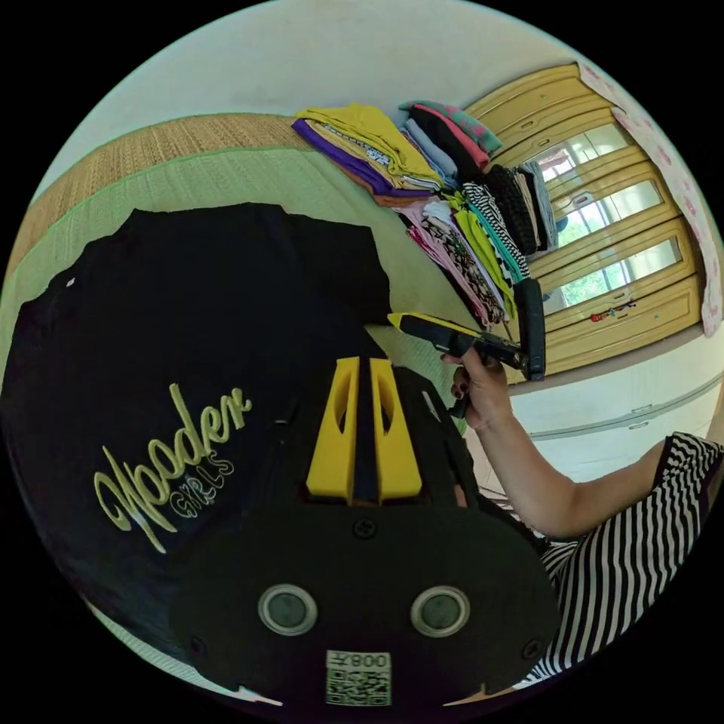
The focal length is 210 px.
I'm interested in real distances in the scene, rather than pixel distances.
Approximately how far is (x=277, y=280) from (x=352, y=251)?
168 millimetres

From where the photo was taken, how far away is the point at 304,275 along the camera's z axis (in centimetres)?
25.8

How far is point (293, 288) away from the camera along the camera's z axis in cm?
24.0

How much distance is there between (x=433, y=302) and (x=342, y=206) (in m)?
0.29

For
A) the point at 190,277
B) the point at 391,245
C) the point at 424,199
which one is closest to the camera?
the point at 190,277

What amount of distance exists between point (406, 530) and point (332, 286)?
30.4 cm

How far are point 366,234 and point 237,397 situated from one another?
36.9 centimetres

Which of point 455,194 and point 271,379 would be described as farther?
point 455,194

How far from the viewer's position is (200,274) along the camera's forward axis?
182 millimetres

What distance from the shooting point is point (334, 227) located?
1.085 ft

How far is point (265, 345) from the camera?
210 mm

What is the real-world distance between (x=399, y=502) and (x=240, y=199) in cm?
41.1

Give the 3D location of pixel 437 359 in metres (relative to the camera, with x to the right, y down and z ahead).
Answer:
(0.143, -0.020, 0.404)

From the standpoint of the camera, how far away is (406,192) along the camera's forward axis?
1.406 feet

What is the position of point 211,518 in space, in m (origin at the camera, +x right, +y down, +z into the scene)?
(-0.146, 0.142, 0.140)

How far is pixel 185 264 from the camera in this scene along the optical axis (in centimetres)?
17.3

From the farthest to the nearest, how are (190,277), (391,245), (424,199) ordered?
1. (424,199)
2. (391,245)
3. (190,277)

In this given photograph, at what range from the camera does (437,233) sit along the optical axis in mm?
476

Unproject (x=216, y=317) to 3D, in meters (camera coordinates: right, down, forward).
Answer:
(-0.155, -0.054, 0.188)

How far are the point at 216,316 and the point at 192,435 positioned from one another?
4.81 inches

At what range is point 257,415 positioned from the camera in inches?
7.68

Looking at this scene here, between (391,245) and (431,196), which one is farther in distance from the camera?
(431,196)

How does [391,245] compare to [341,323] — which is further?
[391,245]
